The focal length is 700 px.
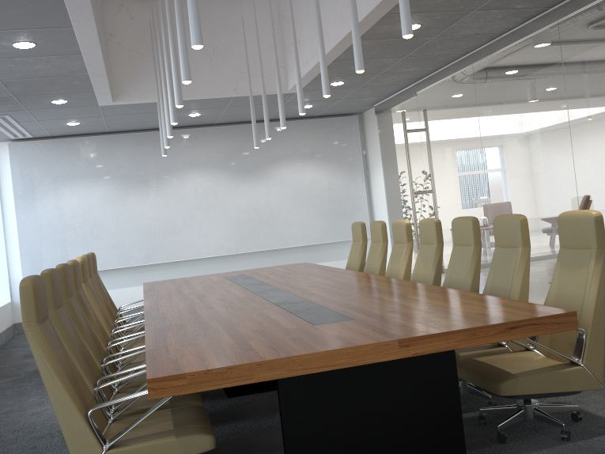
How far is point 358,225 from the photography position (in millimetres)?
9314

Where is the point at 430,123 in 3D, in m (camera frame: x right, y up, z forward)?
(2.01, 1.62, 10.96)

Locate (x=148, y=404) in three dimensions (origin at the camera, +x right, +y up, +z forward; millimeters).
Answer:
(-1013, -1166, 4652)

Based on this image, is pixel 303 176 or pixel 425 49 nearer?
pixel 425 49

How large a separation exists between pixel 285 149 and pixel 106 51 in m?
4.91

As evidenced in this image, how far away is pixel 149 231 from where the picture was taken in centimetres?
1313

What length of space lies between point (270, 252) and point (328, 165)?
6.79 ft

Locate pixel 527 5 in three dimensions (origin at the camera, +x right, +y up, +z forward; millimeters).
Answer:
(2349, 2319, 7249)

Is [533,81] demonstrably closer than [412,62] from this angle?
Yes

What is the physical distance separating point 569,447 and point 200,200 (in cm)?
992

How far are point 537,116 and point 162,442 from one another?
5991mm

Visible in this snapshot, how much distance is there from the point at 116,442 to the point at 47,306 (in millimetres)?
888

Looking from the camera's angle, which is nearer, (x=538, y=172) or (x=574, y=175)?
(x=574, y=175)

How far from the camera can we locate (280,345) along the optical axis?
3.80 m

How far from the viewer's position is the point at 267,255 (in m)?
13.8

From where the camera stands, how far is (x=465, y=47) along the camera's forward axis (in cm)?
897

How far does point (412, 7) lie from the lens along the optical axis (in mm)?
6880

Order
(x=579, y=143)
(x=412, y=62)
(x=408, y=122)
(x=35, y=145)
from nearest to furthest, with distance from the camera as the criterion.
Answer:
(x=579, y=143), (x=412, y=62), (x=408, y=122), (x=35, y=145)

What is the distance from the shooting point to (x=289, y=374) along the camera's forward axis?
3.47 meters

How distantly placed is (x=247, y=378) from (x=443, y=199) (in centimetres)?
788

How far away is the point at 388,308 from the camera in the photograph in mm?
4719

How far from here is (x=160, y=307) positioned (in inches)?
249

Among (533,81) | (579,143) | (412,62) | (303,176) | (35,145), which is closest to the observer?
(579,143)
